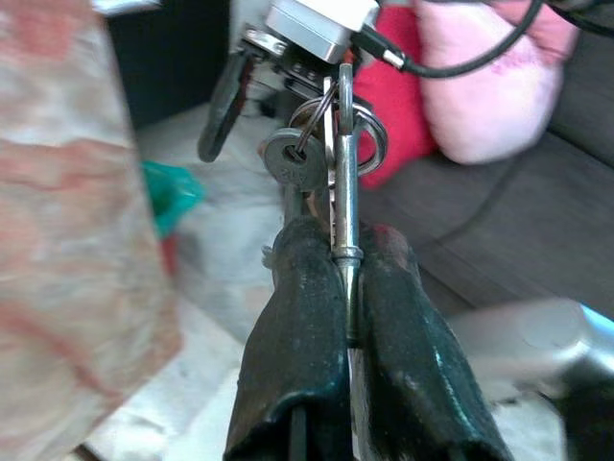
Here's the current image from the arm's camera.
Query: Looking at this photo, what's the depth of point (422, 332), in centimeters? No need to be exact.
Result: 6
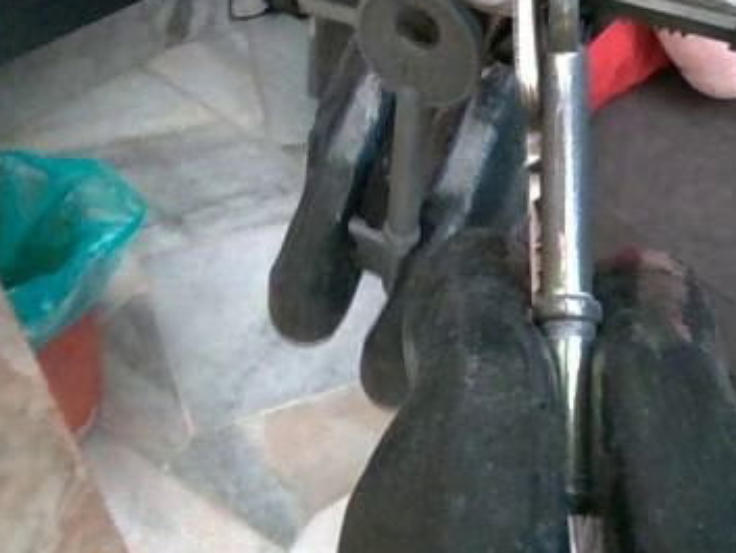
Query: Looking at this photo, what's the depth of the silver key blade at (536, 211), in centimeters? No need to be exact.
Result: 8
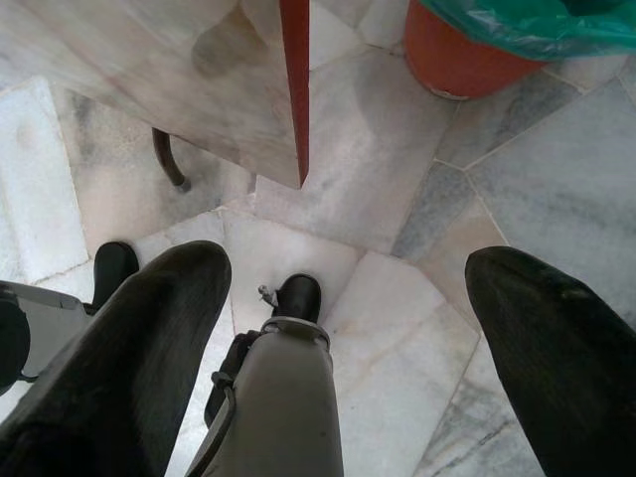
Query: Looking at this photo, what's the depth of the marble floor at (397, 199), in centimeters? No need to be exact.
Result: 62
